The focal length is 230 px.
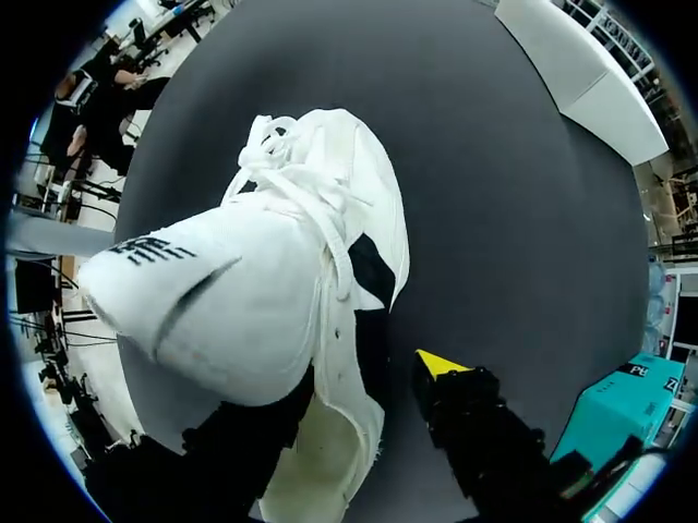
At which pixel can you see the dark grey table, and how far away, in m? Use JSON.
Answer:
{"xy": [513, 218], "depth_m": 0.182}

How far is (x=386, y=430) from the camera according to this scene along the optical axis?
175 mm

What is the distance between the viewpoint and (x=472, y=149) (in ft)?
0.607

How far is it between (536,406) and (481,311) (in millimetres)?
159

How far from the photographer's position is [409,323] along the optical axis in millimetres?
179

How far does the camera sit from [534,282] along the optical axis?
0.179m

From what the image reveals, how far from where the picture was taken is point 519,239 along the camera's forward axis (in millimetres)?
181

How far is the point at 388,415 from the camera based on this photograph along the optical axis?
0.175 m

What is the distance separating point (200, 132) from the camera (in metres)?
0.189

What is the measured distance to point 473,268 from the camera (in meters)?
0.181

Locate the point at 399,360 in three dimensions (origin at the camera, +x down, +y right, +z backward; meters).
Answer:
(0.076, 0.029, -0.178)

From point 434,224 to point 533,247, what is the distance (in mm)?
110

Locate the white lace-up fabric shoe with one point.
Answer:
[252,274]

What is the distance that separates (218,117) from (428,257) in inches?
11.29

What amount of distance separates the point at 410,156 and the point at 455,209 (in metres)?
0.062

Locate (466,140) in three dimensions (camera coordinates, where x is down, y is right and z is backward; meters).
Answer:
(-0.127, 0.101, -0.185)
